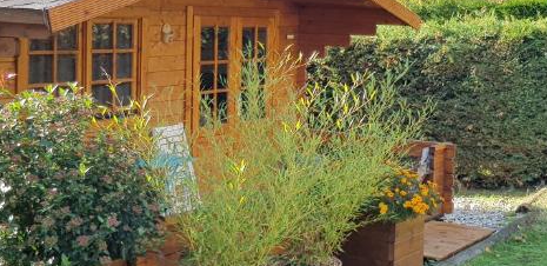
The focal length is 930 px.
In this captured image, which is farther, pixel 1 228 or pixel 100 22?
pixel 100 22

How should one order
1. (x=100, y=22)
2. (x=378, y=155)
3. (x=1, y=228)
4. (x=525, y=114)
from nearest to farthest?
(x=1, y=228) < (x=378, y=155) < (x=100, y=22) < (x=525, y=114)

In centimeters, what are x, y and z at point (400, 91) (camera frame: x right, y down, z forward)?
(164, -54, 1188)

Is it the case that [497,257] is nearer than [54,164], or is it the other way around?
[54,164]

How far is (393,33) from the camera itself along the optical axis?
39.7ft

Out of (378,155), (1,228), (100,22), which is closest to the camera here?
(1,228)

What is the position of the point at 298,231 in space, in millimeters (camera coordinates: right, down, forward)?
(148, 582, 5504)

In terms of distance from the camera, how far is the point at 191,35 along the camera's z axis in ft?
26.4

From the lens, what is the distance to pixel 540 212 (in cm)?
945

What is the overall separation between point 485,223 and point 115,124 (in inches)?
187

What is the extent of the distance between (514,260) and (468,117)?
441 centimetres

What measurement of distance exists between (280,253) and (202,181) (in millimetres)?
783

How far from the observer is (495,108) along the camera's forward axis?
1147cm

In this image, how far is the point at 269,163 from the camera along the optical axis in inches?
222

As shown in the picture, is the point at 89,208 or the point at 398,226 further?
the point at 398,226

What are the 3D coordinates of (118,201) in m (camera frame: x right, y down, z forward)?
(-0.78, 0.35, 4.76)

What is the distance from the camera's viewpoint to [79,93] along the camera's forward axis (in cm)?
657

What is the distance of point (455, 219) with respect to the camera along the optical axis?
9.01m

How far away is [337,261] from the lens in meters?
5.87

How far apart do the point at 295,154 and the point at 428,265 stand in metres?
2.01

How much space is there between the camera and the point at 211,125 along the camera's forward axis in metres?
6.28

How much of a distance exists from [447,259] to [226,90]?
2.56 meters

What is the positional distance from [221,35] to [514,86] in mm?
4440
